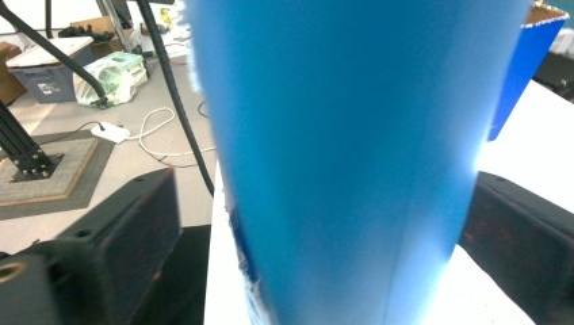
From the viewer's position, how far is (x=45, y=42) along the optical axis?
1.568m

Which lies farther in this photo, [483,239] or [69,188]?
[69,188]

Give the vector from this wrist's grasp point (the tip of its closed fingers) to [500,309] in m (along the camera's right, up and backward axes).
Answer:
(0.161, -0.111, -0.121)

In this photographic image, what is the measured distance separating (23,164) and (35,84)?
81.4cm

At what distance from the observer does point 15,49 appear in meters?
1.997

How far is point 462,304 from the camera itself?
0.240 metres

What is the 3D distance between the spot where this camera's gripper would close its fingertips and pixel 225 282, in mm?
206

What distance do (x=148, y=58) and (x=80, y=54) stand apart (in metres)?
0.431

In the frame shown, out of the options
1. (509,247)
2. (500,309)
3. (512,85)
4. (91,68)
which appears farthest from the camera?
(91,68)

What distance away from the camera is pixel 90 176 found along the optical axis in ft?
4.373

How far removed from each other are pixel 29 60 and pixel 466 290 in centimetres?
241.7

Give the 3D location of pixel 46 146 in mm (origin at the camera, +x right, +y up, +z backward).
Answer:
(-1244, 80, -1515)

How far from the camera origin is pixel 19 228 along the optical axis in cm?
114.5

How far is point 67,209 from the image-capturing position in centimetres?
119.9

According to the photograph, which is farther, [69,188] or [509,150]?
[69,188]

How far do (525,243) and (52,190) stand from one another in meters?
1.586

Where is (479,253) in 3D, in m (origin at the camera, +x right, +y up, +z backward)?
(0.054, -0.026, -0.082)

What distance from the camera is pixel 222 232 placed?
318mm

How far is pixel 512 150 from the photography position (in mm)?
386

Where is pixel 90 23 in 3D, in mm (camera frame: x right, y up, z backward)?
(-1631, 1150, -2425)

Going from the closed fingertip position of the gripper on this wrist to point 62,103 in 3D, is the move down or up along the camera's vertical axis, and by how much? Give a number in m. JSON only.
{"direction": "up", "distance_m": 0.391}

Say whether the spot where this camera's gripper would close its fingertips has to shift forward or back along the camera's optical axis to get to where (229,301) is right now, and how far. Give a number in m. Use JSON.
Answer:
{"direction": "forward", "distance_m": 0.149}

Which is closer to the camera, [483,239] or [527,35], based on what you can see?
[483,239]

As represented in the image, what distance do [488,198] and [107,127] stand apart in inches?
72.21

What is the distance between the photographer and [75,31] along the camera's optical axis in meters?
2.235

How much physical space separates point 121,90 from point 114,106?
0.364 feet

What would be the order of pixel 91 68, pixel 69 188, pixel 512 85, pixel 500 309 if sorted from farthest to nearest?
pixel 91 68 > pixel 69 188 > pixel 512 85 > pixel 500 309
